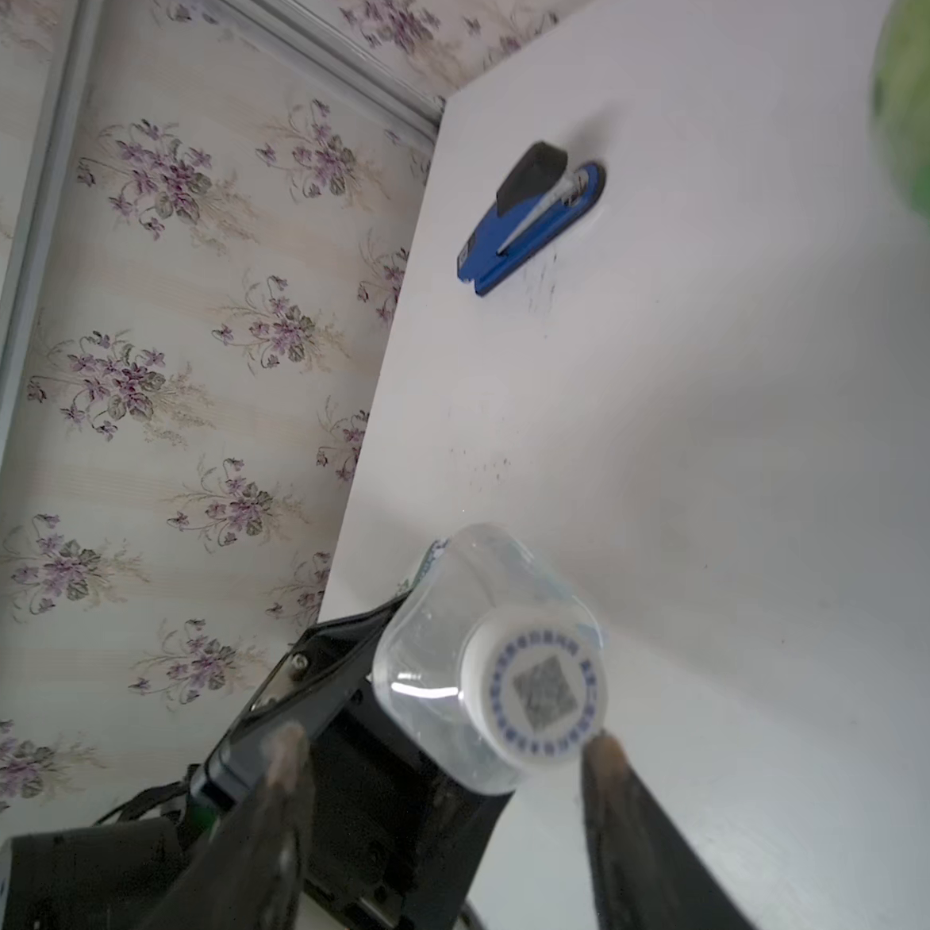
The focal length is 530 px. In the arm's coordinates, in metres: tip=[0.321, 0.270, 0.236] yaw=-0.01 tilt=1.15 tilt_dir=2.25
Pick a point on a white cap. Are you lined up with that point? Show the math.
White cap: pixel (541, 689)
Spot straight below the gripper: (898, 704)
Gap right in the picture ≈ -0.003 m
Gap up in the picture ≈ 0.011 m
Picture right, in the arm's axes = (cos(yaw), sin(yaw)) = (cos(-0.01), sin(-0.01)) = (1.000, -0.010)
Picture up, in the arm's axes = (-sin(yaw), cos(yaw)) = (0.010, 1.000)
Move = gap right × picture right + gap up × picture up = -0.003 × (1.000, -0.010) + 0.011 × (0.010, 1.000) = (-0.003, 0.011) m
New position = tip + move = (0.321, 0.270) + (-0.003, 0.011) = (0.318, 0.281) m
Distance to move = √((-0.003)² + 0.011²) = 0.011 m
Lined up (within 0.02 m)? 0.011 < 0.02, so yes
